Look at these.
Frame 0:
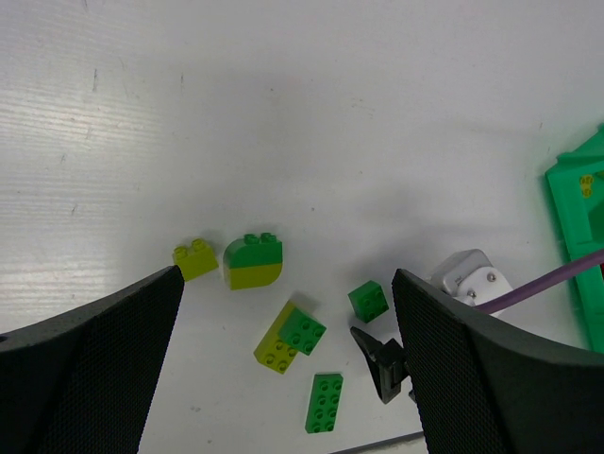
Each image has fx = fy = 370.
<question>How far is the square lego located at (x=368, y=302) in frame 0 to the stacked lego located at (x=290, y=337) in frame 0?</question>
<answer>~3.8 inches</answer>
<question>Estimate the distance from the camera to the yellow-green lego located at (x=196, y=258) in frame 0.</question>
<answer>~11.9 inches</answer>
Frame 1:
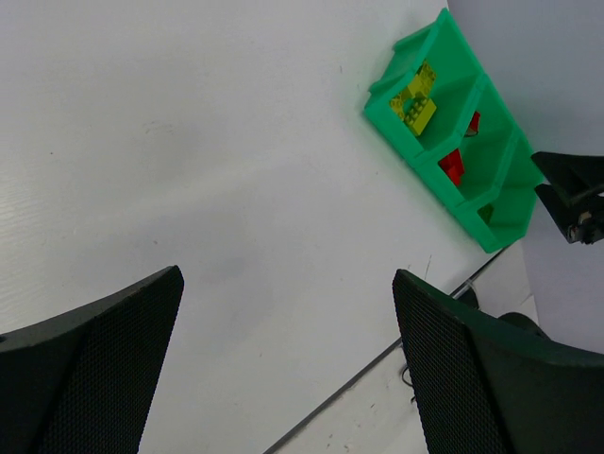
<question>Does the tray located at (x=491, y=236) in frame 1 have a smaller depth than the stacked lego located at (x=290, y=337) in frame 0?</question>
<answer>no</answer>
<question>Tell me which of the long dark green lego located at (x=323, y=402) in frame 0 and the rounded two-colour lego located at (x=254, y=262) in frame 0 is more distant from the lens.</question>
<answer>the long dark green lego</answer>
